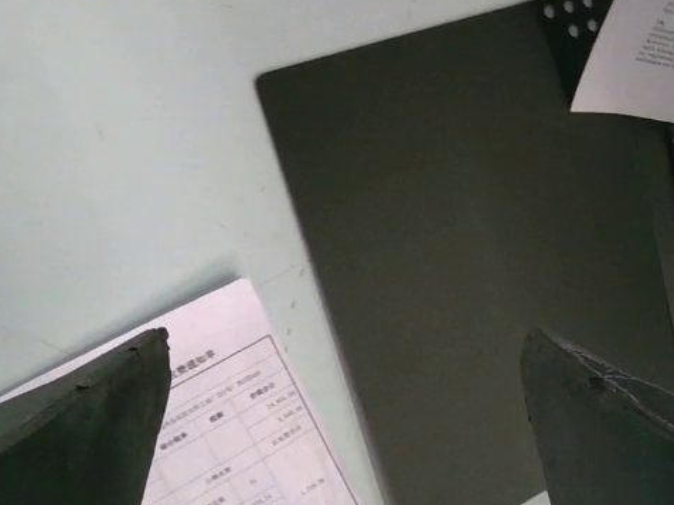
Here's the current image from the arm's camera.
Straight-line range from the fingertips to the folder at column 482, row 292: two hundred forty-five millimetres.
